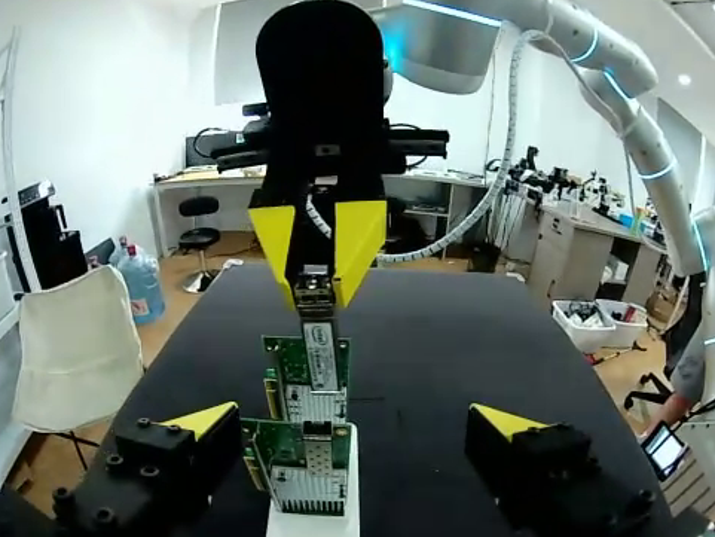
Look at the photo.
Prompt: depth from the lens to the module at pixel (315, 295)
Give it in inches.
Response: I'd say 5.5 in.

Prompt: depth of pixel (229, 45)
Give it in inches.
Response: I'd say 92.7 in.

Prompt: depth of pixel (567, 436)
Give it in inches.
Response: I'd say 2.5 in.

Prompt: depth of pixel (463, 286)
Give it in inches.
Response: I'd say 24.9 in.

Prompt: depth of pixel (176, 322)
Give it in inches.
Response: I'd say 66.9 in.

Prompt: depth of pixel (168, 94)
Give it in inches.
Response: I'd say 88.6 in.

